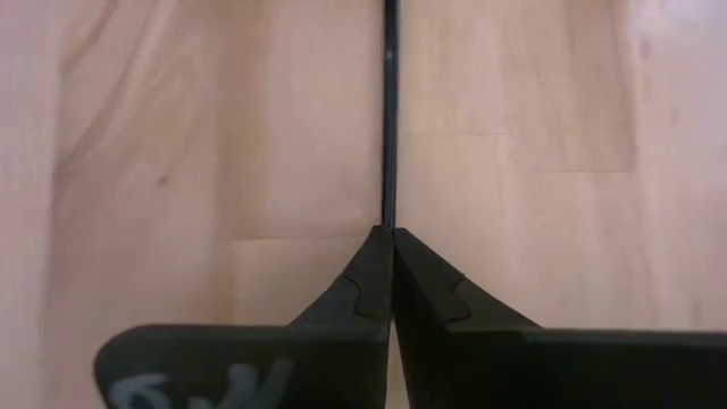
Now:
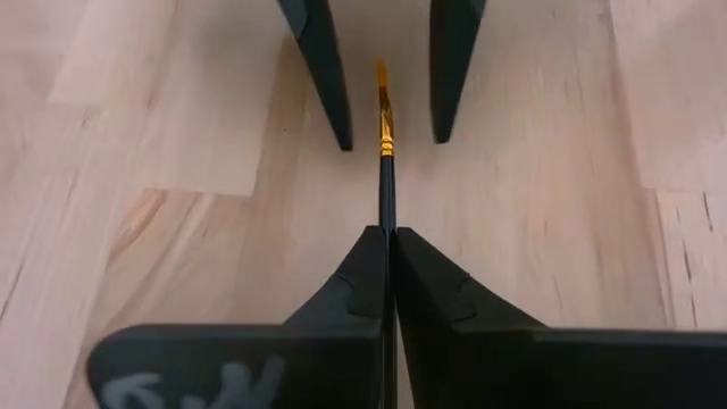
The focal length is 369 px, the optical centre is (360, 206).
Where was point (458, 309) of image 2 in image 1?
on the gripper
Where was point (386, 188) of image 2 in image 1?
moved
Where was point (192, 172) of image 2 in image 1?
out of view
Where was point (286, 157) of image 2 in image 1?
out of view
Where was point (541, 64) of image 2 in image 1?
out of view
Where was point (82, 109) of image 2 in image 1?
out of view
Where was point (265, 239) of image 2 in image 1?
[247, 36]
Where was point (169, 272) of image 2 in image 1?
[142, 78]
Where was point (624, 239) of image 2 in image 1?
[607, 19]
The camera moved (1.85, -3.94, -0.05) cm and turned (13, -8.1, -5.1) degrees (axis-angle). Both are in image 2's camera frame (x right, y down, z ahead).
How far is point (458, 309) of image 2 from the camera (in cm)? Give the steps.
Same point in image 1: it moves with the camera, so can't triangulate
Estimated depth ≈ 6.2 cm
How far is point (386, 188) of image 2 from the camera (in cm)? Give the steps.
Same point in image 1: it moved, so can't triangulate
Estimated depth ≈ 12.3 cm
